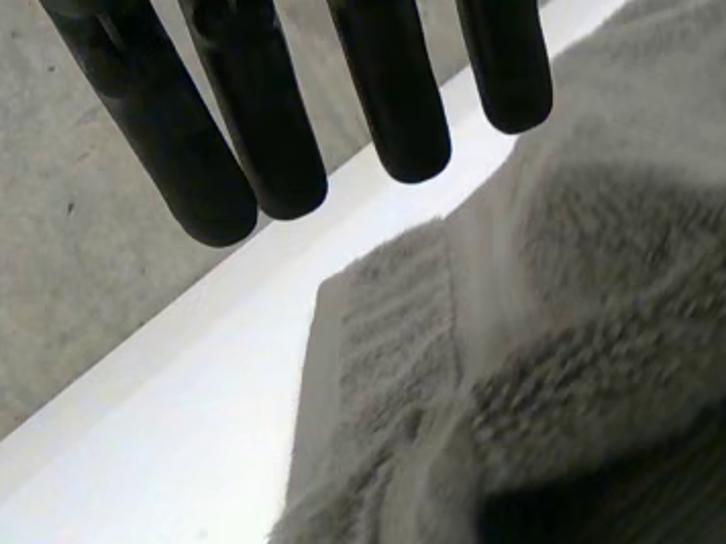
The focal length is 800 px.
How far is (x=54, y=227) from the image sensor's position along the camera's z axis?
613mm

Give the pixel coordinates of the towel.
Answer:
(633, 510)

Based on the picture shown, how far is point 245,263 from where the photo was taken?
0.585 m

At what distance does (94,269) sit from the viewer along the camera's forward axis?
625 mm

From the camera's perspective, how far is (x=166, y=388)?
456 mm

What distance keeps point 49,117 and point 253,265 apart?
0.605 ft

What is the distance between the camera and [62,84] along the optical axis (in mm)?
603

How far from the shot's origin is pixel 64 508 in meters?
0.399

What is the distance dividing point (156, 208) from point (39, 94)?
11.0cm

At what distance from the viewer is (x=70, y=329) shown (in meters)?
0.625

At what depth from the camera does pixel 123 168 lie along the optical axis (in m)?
0.622

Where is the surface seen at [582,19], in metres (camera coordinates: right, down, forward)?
(0.163, -0.188, 0.582)

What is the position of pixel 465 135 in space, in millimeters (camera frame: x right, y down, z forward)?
(66, -86, 506)
